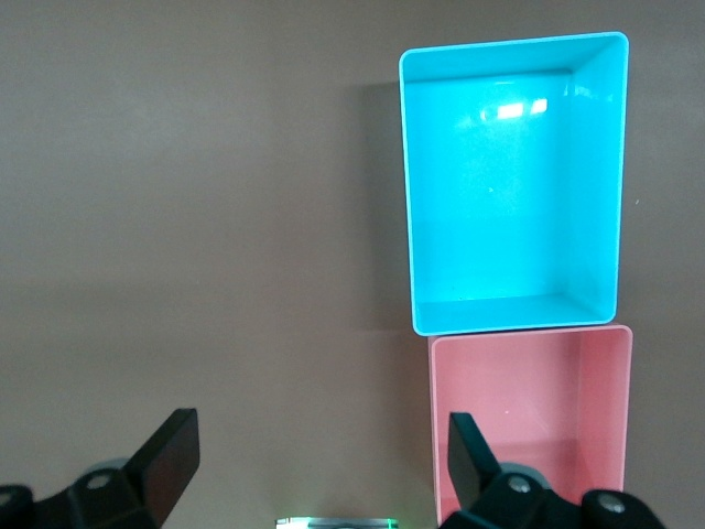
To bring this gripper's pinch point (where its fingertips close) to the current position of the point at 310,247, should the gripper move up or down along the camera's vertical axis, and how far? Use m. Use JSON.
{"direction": "up", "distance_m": 0.086}

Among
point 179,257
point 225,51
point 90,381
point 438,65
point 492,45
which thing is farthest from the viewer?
point 90,381

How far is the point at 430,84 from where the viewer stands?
1.791 feet

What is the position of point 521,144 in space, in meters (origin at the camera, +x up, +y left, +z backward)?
(0.159, -0.218, -0.557)

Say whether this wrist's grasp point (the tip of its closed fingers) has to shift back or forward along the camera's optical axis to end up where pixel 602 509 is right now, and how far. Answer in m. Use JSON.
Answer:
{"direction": "back", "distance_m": 0.070}

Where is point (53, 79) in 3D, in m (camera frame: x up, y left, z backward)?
(0.245, 0.397, -0.556)

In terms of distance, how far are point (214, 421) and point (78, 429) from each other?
21.4cm

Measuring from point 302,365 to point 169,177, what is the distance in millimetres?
321

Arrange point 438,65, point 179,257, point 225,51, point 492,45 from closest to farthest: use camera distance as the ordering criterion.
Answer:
point 492,45
point 438,65
point 225,51
point 179,257

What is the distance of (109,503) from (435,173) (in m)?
0.528

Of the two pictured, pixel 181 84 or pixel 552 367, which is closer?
pixel 181 84

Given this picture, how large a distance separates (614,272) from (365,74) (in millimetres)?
387

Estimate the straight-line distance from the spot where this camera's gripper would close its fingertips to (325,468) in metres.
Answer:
0.554

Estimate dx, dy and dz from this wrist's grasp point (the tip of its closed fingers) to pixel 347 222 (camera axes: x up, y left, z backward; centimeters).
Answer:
(12.0, 0.0, -41.9)

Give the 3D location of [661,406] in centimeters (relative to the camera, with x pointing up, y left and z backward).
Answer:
(-20.6, -45.2, -62.2)

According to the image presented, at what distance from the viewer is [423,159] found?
1.851 feet

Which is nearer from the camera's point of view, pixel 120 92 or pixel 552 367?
pixel 120 92

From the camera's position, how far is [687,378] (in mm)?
613

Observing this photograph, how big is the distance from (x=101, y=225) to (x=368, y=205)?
0.373 metres

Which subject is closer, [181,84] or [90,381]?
[181,84]

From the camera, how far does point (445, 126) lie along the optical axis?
0.556 meters

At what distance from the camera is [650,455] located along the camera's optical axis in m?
0.638

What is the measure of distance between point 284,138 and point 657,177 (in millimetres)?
497

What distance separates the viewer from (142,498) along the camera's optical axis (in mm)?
112

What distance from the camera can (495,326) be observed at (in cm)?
50.2

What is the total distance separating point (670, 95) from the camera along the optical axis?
0.542 meters

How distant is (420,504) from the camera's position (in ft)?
2.179
